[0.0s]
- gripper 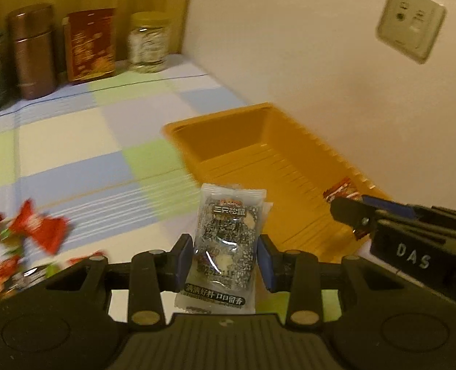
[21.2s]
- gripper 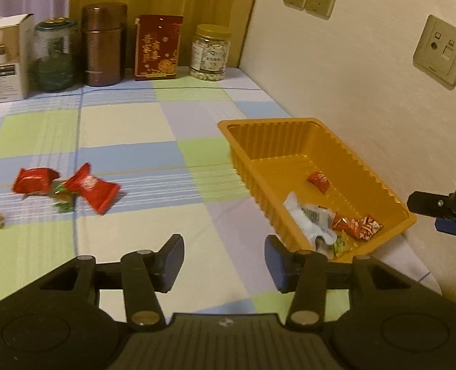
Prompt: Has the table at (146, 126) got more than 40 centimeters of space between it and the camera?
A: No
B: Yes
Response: B

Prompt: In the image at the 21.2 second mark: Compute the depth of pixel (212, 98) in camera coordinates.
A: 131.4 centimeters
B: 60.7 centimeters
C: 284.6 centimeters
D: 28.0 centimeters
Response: B

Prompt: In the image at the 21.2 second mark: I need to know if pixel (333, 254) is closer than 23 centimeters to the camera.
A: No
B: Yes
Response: A

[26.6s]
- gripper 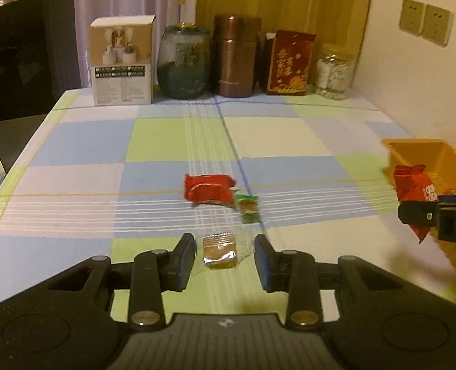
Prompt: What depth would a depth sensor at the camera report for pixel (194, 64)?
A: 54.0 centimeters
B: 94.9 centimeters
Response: A

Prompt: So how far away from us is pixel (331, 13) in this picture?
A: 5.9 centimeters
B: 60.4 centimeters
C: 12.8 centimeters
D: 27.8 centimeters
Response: B

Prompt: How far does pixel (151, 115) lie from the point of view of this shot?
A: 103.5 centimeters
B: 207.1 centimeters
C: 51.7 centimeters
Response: C

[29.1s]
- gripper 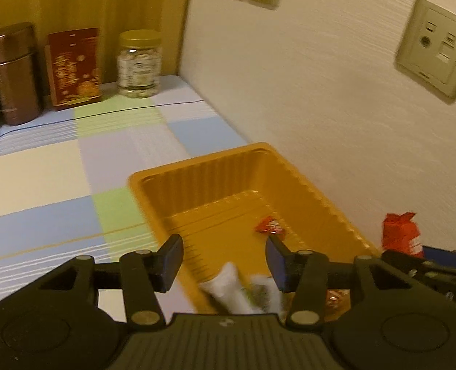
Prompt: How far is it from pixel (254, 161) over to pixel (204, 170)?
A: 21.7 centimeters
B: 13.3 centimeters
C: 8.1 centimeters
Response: C

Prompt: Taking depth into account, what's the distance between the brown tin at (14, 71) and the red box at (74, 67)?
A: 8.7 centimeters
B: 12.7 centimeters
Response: B

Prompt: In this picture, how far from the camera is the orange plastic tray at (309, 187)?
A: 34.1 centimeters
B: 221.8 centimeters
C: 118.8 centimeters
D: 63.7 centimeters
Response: A

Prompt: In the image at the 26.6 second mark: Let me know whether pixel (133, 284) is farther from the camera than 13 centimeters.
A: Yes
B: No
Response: B

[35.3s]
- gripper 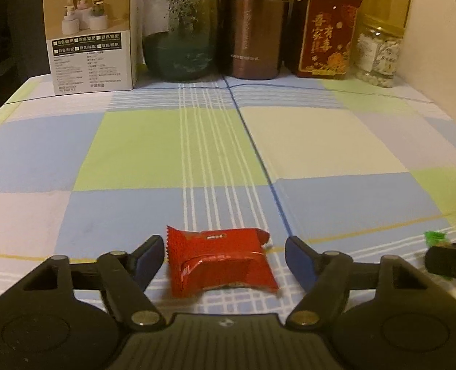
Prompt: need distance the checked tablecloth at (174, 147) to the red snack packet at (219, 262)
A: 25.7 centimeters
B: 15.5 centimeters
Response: B

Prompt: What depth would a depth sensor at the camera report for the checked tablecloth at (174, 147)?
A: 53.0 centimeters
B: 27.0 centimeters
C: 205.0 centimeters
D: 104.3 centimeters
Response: B

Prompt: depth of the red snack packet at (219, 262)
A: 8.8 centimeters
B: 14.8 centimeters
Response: B

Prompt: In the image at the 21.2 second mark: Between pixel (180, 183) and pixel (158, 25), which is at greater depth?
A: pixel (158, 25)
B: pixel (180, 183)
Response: A

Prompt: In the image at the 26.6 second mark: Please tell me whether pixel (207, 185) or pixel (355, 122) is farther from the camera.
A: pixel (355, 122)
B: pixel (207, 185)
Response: A

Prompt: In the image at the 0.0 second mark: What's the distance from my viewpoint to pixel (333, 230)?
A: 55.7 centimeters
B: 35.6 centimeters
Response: B

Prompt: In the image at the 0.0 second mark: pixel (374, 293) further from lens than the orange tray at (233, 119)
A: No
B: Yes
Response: A

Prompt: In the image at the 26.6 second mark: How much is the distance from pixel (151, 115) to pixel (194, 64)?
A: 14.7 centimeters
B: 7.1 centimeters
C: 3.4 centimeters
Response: A

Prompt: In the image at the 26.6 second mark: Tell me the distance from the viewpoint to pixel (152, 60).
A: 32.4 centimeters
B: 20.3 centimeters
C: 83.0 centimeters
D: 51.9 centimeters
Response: D

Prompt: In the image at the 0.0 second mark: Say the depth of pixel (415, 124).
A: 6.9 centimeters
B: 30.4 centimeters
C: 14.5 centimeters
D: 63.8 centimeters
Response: B

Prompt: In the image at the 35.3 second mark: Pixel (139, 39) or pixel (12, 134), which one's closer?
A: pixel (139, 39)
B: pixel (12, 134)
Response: B

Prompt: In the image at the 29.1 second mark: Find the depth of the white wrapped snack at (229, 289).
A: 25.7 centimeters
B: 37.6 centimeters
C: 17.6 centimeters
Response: A

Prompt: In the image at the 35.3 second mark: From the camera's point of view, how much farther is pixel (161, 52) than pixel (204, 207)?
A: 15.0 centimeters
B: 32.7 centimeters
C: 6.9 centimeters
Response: A

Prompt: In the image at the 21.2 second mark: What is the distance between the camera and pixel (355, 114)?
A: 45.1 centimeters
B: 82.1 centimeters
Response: A

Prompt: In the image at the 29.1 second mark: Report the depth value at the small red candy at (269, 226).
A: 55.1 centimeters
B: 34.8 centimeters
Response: B

